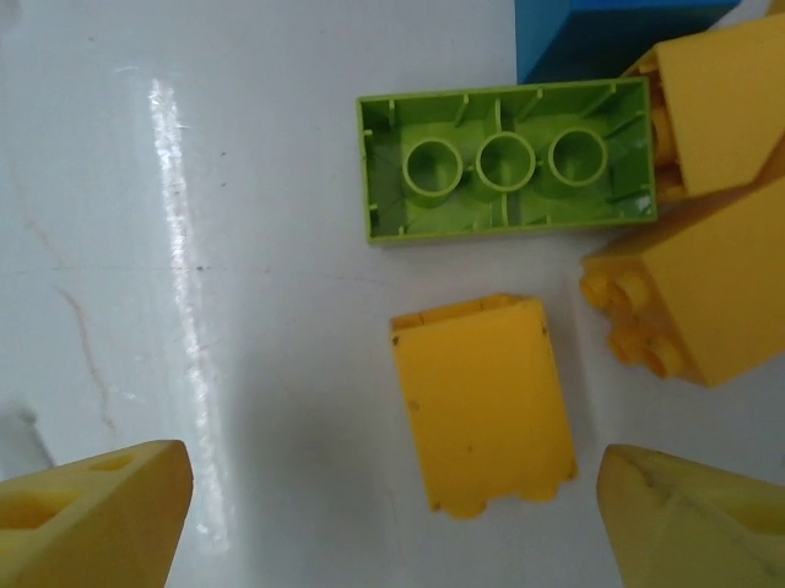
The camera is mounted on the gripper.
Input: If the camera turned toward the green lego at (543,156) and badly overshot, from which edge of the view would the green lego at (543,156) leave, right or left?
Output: left
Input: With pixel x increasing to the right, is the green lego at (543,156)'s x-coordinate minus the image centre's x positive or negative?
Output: positive
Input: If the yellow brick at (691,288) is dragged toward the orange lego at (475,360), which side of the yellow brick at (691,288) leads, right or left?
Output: left
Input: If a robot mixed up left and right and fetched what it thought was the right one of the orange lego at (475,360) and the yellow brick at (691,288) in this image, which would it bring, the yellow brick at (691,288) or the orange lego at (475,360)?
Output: the orange lego
